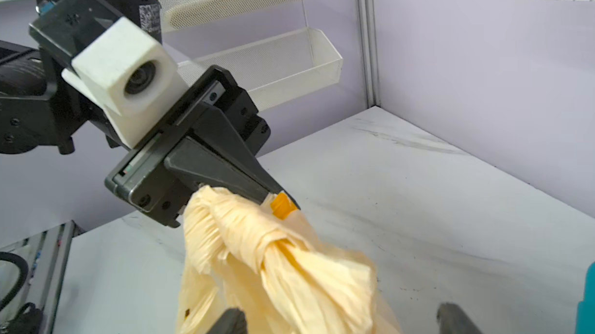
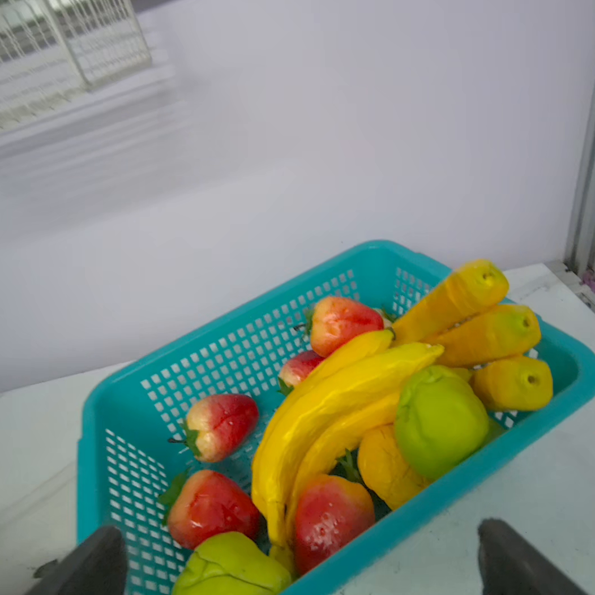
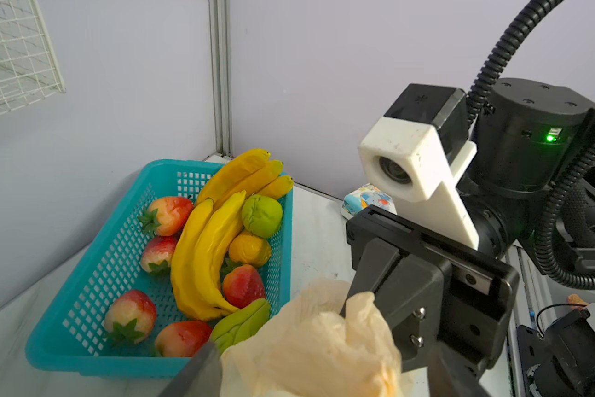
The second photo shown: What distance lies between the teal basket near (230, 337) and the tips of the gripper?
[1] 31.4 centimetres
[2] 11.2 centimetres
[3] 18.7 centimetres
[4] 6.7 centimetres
[1] 31.4 centimetres

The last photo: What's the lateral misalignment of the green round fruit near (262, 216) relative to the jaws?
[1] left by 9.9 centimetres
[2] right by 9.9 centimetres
[1] left by 9.9 centimetres

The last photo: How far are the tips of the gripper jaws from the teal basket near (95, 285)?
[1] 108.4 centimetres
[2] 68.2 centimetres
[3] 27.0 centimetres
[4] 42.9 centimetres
[4] 42.9 centimetres

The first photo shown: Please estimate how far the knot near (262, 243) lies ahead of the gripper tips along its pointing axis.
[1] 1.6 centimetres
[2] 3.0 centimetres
[2] 3.0 centimetres

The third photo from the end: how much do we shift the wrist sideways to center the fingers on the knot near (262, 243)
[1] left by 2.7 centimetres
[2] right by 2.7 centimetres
[1] left by 2.7 centimetres

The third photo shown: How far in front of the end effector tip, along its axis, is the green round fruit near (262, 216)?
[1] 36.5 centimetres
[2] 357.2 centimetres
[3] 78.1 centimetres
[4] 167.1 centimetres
[1] 36.5 centimetres

